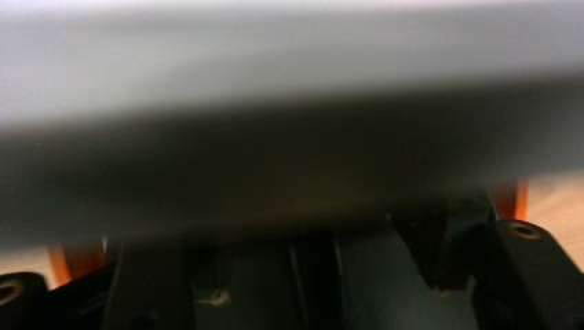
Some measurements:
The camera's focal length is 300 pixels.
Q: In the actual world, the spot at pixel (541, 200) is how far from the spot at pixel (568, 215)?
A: The actual distance between the spot at pixel (541, 200) and the spot at pixel (568, 215) is close to 17 millimetres.
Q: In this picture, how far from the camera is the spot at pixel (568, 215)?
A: The camera's distance to the spot at pixel (568, 215) comes out to 204 millimetres.
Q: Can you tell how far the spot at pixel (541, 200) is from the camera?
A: Looking through the camera, the spot at pixel (541, 200) is about 212 millimetres away.
